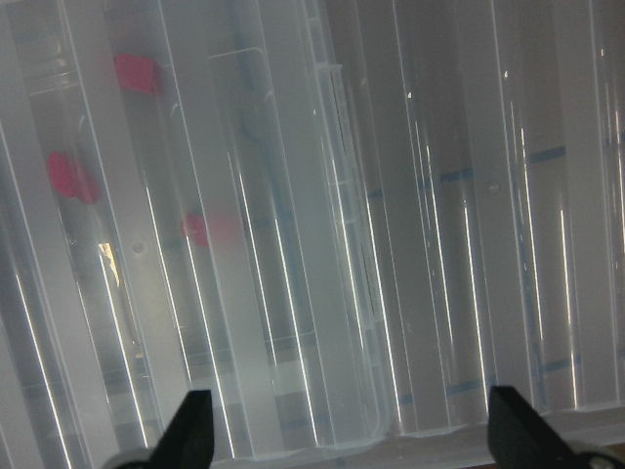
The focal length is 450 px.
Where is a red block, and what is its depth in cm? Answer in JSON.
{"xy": [138, 72], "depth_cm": 31.1}
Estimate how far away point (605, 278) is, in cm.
32.7
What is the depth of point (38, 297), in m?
0.339
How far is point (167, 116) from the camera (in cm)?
31.7
